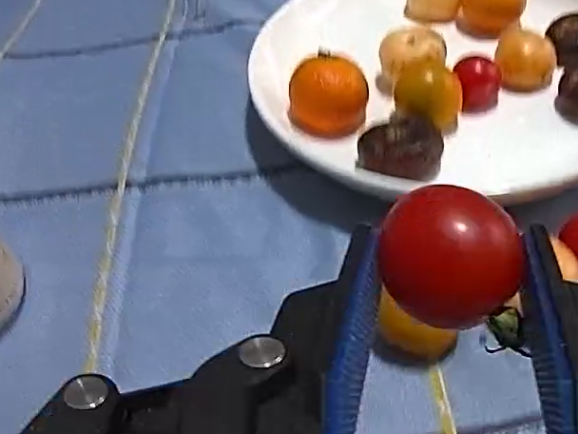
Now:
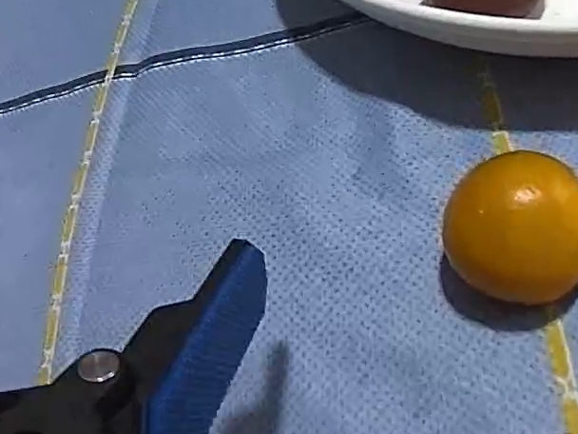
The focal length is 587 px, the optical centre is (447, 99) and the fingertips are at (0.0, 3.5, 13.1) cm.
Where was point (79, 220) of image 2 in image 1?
[108, 293]
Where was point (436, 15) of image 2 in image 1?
[366, 178]
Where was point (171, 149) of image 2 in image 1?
[174, 249]
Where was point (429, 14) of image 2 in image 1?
[361, 177]
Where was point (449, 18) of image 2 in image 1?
[374, 181]
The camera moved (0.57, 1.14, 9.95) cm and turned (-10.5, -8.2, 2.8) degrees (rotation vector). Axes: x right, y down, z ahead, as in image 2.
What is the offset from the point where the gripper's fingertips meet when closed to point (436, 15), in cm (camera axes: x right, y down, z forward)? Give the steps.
Match in image 1: (366, 178)
Lens distortion: small
Corrected for the turn = (366, 178) rotated by (10.5, 8.2, -2.8) degrees = (452, 71)
Disparity in y = 71 - 15 = 56 px
Pixels from centre = 71 - 99 = -28 px
Depth = (focal length · move down - pixels from centre · move ahead) / disparity = (587 · 1.14 - (-28) · 9.95) / 56 = (669.18 - (-278.6)) / 56 = 947.78 / 56 = 16.9 cm
Right of the camera = (x - centre x) · depth / focal length = (436 - 447) · 16.9 / 587 = -0.3 cm
Down from the camera = (y - centre y) · depth / focal length = (15 - 99) · 16.9 / 587 = -2.4 cm
From the fingertips = (right, down, depth) - fingertips = (-0.3, -2.4, 16.9) - (0.0, 3.5, 13.1) = (-0.3, -5.9, 3.8) cm
Is that point where the fingertips would close? no
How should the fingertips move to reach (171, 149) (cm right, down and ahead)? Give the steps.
Match in image 1: (174, 249)
Lens distortion: too large to triangulate
Depth by eye ≈ 19.4 cm
Right of the camera ≈ -10.0 cm
Down from the camera ≈ 1.8 cm
From the fingertips = (right, down, depth) - fingertips = (-10.0, 1.8, 19.4) - (0.0, 3.5, 13.1) = (-10.0, -1.7, 6.3) cm
Is that point where the fingertips would close? no
